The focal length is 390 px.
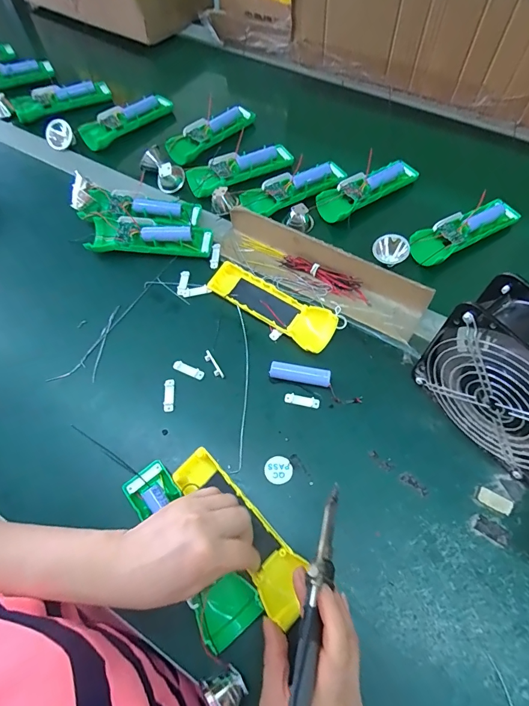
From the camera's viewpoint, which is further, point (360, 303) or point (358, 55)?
point (358, 55)

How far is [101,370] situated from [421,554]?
1.282 ft

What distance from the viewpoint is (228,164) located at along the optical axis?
1.973 feet

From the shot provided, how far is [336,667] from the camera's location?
0.836 feet

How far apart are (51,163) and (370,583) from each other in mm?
768

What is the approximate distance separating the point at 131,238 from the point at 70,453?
283 mm

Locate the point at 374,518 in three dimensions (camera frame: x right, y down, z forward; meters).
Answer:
(0.104, 0.157, 0.373)

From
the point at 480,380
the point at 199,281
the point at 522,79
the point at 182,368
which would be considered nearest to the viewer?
the point at 480,380

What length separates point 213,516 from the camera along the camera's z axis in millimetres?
302

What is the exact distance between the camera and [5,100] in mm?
728

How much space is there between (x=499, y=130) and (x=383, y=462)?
2.083 feet

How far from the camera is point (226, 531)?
30.2 cm

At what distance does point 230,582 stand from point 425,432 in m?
0.241

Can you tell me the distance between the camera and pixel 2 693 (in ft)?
0.642

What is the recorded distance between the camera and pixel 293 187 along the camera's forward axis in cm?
57.3

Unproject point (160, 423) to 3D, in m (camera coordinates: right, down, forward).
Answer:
(-0.113, 0.077, 0.428)

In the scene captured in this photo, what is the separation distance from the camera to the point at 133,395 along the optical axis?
44.8cm

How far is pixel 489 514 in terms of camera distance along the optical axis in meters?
0.372

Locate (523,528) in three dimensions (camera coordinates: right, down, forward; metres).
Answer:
(0.240, 0.163, 0.366)

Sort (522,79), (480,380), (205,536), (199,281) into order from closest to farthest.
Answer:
1. (205,536)
2. (480,380)
3. (199,281)
4. (522,79)

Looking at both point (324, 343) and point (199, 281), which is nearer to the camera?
point (324, 343)

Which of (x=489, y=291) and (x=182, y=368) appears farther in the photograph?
(x=182, y=368)

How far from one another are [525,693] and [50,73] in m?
1.179
